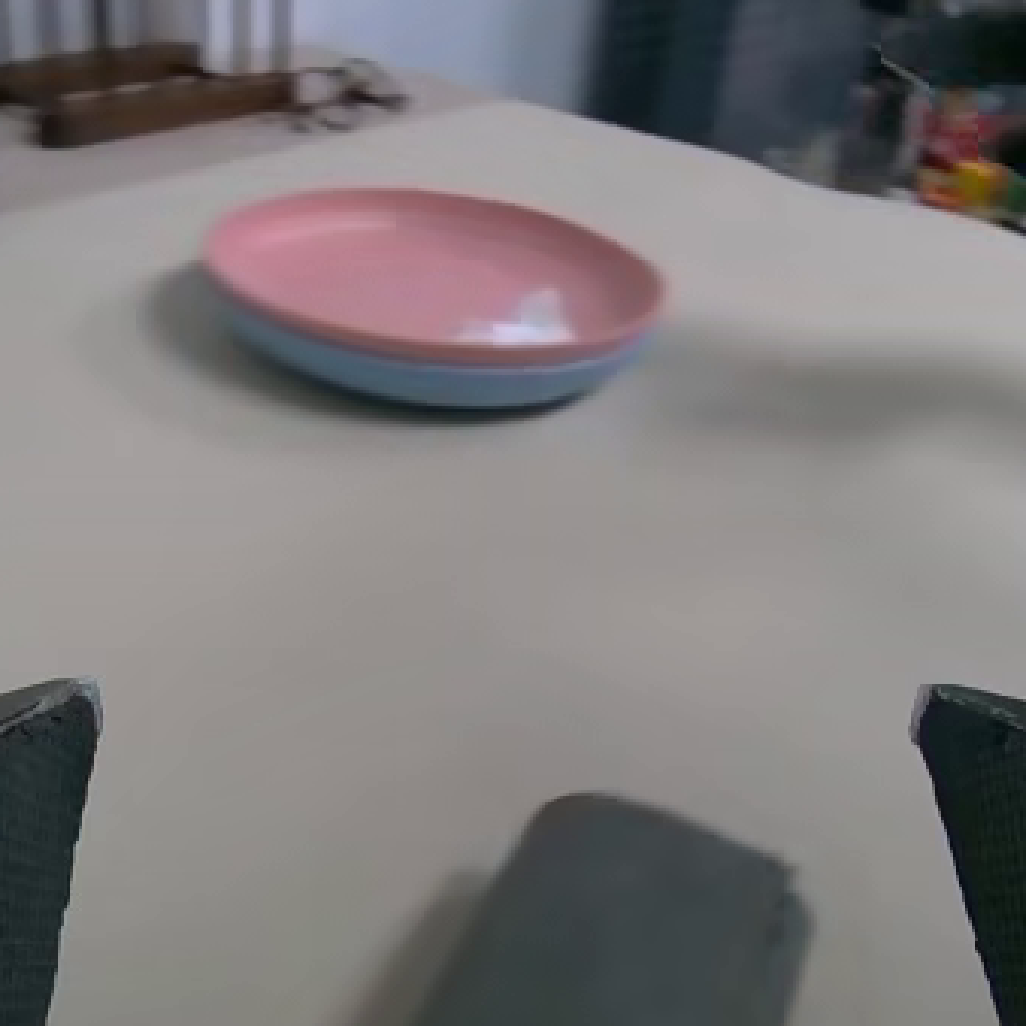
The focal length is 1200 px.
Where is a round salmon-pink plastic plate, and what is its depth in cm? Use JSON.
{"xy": [540, 295], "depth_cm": 52.9}
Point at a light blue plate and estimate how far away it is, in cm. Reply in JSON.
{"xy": [391, 379], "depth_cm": 42.1}
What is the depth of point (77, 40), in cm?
81.0
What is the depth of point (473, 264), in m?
0.557
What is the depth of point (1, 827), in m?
0.082
